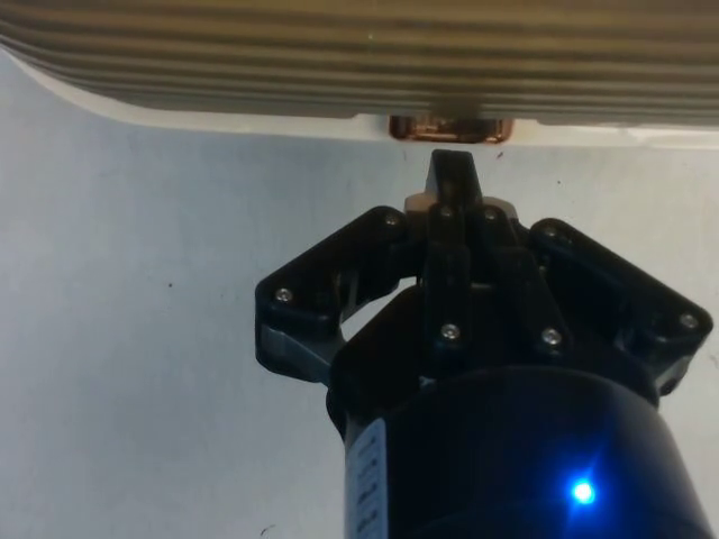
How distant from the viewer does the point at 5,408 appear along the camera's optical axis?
1.649ft

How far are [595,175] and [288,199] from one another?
0.182m

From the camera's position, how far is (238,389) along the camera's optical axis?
1.586ft

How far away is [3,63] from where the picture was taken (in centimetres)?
39.0

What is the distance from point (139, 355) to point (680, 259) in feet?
1.174

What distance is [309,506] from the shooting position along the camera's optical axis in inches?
20.84

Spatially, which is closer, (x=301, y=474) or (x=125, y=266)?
(x=125, y=266)

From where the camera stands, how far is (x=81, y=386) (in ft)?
1.607

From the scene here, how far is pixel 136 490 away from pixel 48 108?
0.293 m

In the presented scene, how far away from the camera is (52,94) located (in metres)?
0.397

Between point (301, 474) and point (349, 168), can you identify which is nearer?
point (349, 168)

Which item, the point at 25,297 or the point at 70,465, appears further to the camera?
the point at 70,465

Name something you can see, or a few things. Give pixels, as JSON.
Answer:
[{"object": "small copper handle", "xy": [449, 128]}]

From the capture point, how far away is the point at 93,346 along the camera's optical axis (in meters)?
0.474

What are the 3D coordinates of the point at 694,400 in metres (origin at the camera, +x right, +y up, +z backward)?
(0.225, -0.080, -0.465)

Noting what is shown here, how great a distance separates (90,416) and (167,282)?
0.433ft

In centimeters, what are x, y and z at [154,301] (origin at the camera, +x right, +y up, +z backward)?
(-13.8, -1.3, -45.5)

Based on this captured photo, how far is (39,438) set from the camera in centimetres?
51.4
